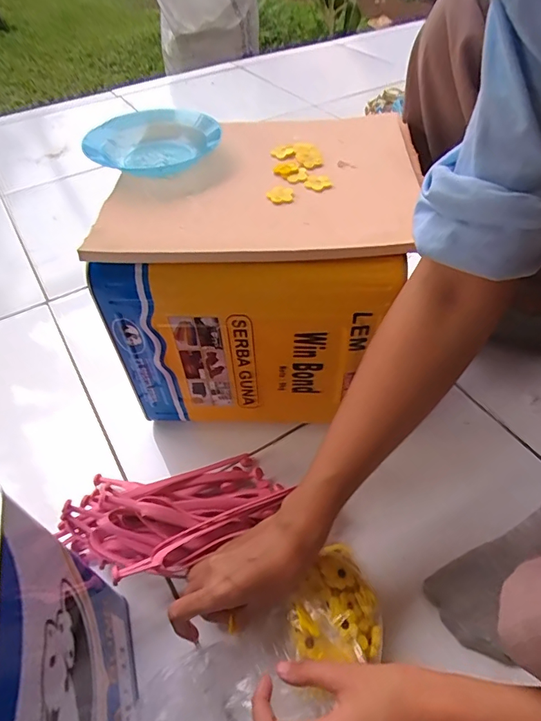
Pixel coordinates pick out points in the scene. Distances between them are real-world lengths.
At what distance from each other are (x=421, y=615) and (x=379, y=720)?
15.8 centimetres

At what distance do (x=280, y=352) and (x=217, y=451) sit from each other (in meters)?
0.17

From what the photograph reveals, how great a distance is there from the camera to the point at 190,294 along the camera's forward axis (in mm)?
365

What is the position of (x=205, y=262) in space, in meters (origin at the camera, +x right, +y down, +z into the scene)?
(-0.051, -0.077, 0.347)

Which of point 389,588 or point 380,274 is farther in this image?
point 389,588

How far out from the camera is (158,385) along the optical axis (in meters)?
0.46

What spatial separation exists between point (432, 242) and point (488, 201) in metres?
0.04

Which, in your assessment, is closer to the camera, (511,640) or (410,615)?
(511,640)

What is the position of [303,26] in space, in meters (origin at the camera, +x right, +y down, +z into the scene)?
(0.141, -1.443, 1.920)

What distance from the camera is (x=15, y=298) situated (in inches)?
54.41

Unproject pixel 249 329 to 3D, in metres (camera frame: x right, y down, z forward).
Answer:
(-0.018, -0.027, 0.392)

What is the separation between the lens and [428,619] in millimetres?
396

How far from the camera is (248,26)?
145.9 cm

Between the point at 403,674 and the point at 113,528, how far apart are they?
0.857 ft

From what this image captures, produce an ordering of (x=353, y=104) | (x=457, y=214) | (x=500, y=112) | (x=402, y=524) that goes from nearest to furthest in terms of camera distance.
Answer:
(x=500, y=112)
(x=457, y=214)
(x=402, y=524)
(x=353, y=104)

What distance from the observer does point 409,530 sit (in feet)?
1.47

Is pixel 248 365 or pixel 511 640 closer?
pixel 511 640

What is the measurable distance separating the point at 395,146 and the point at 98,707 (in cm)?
50.4

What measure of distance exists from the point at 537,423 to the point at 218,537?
386 mm

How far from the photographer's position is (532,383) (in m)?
0.55

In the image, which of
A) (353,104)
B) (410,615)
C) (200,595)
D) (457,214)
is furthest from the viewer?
(353,104)

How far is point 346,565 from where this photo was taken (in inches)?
14.91

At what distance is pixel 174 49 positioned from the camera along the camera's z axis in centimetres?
145.5
